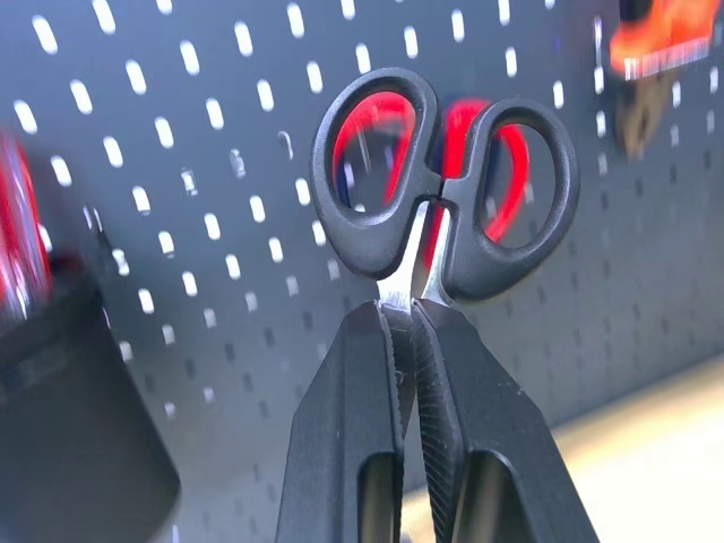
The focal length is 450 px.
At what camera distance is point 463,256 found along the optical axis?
0.328 feet

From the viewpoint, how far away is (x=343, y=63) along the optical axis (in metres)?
0.187

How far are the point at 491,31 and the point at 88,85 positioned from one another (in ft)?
0.554

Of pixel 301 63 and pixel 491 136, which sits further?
pixel 301 63

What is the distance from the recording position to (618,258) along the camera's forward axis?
0.848 ft

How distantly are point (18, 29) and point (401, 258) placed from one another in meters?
0.172

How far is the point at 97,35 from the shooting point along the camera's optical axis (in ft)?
0.548

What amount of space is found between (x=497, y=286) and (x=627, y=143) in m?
0.171

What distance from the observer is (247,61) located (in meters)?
0.179

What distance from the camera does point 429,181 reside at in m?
0.101

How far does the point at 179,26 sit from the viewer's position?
17.0 centimetres

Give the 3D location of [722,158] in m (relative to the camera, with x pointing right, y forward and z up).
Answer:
(0.196, 0.239, 0.062)

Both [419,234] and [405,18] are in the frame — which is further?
[405,18]

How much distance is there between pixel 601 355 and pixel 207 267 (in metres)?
0.252

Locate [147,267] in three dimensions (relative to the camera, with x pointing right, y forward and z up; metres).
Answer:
(-0.096, 0.199, 0.003)

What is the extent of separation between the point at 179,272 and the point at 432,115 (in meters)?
0.144

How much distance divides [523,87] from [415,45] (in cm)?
5.5

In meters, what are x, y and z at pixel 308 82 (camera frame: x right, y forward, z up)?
(-0.022, 0.186, 0.081)

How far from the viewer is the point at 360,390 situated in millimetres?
68

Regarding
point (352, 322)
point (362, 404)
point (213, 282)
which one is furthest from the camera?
point (213, 282)

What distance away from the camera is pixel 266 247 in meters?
0.204

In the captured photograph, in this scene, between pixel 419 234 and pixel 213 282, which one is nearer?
pixel 419 234

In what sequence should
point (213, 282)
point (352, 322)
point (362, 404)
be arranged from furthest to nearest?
point (213, 282) → point (352, 322) → point (362, 404)
